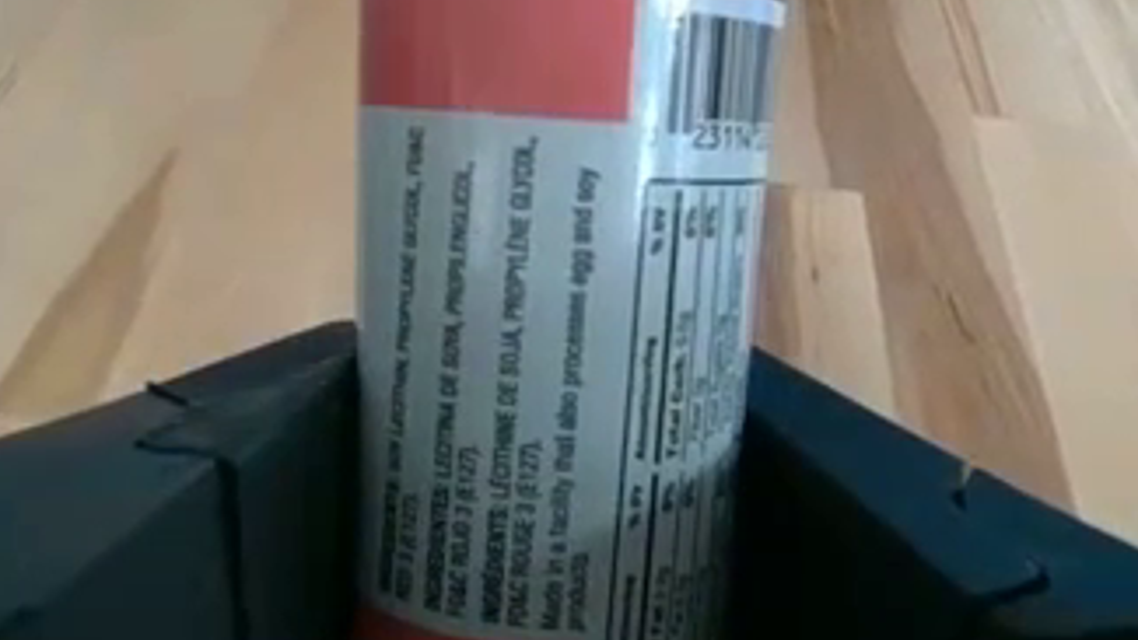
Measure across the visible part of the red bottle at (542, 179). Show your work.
Real span ~ 2.8 cm
Edge pixels: (363, 176), (763, 183)
Apparent span = sqrt((763 - 363)**2 + (183 - 176)**2) = 400 px
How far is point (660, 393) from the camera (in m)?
0.078
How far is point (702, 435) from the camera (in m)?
0.080
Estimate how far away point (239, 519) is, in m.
0.066
